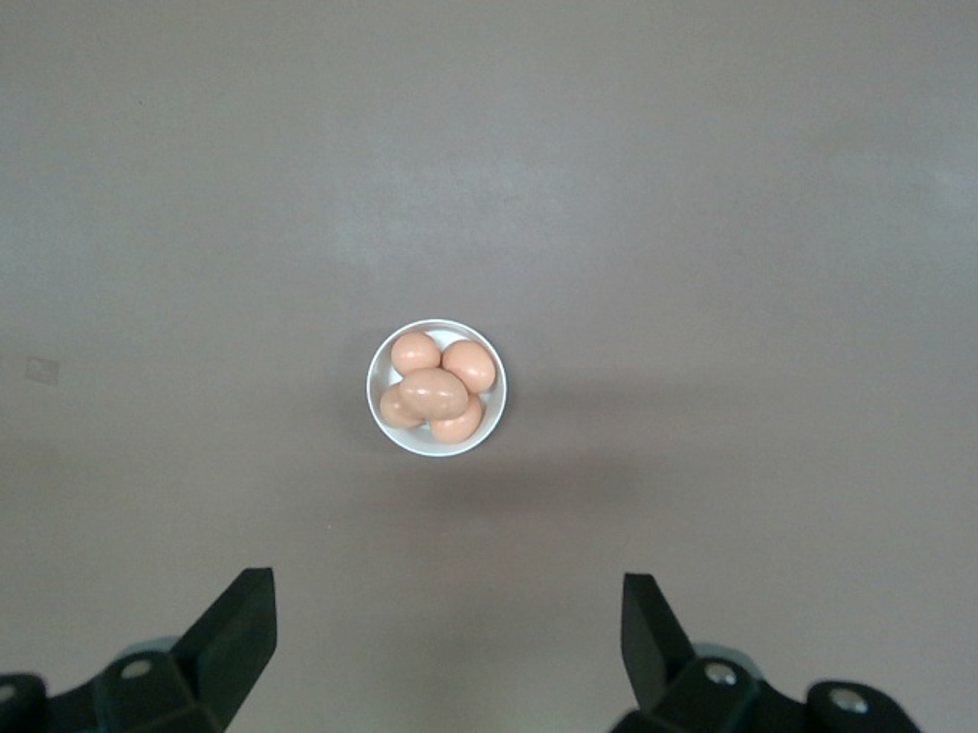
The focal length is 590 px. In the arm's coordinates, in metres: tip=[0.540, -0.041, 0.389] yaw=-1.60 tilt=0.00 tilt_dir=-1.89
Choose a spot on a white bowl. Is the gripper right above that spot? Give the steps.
White bowl: pixel (446, 332)
Going straight down, the gripper lands at: (475, 391)
Gap right in the picture ~ -0.025 m
Gap up in the picture ~ 0.049 m
Picture right, in the arm's axes = (cos(yaw), sin(yaw)) = (cos(-1.60), sin(-1.60)) = (-0.029, -1.000)
Picture up, in the arm's axes = (-sin(yaw), cos(yaw)) = (1.000, -0.029)
Move = gap right * picture right + gap up * picture up = -0.025 * (-0.029, -1.000) + 0.049 * (1.000, -0.029) = (0.050, 0.024) m
New position = tip + move = (0.540, -0.041) + (0.050, 0.024) = (0.590, -0.017) m
Distance to move = sqrt(0.050**2 + 0.024**2) = 0.055 m
Lined up (within 0.02 m)? 0.055 >= 0.02, so no
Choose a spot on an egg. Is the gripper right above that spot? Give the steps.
Egg: pixel (466, 359)
Going straight down, the gripper lands at: (475, 391)
Gap right in the picture ~ -0.007 m
Gap up in the picture ~ 0.028 m
Picture right, in the arm's axes = (cos(yaw), sin(yaw)) = (cos(-1.60), sin(-1.60)) = (-0.029, -1.000)
Picture up, in the arm's axes = (-sin(yaw), cos(yaw)) = (1.000, -0.029)
Move = gap right * picture right + gap up * picture up = -0.007 * (-0.029, -1.000) + 0.028 * (1.000, -0.029) = (0.028, 0.006) m
New position = tip + move = (0.540, -0.041) + (0.028, 0.006) = (0.568, -0.035) m
Distance to move = sqrt(0.028**2 + 0.006**2) = 0.029 m
Lined up (within 0.02 m)? 0.029 >= 0.02, so no
